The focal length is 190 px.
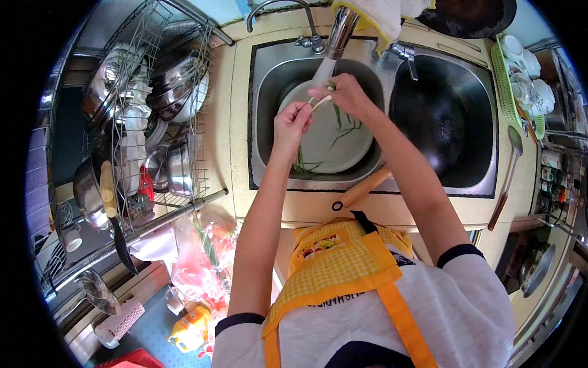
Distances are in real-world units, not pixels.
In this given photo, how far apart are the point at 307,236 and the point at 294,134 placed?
227 millimetres

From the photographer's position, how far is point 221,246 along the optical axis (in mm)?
496

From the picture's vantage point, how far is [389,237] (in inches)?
14.63

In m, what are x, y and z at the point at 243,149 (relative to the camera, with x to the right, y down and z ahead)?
(-0.190, -0.124, 0.479)

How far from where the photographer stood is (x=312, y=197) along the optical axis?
481 mm

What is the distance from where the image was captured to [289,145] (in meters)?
0.323

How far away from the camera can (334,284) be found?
0.645ft

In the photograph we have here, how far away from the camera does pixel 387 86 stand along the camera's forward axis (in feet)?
1.310

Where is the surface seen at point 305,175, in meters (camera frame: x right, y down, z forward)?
(-0.020, -0.047, 0.472)

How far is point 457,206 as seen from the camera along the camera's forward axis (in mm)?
434

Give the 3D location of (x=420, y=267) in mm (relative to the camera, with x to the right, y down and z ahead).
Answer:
(129, 86, 188)

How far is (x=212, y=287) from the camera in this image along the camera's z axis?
18.26 inches

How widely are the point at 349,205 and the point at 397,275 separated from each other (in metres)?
0.288

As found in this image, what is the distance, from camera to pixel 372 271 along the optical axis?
19.5 centimetres

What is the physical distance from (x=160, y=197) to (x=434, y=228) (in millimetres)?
686
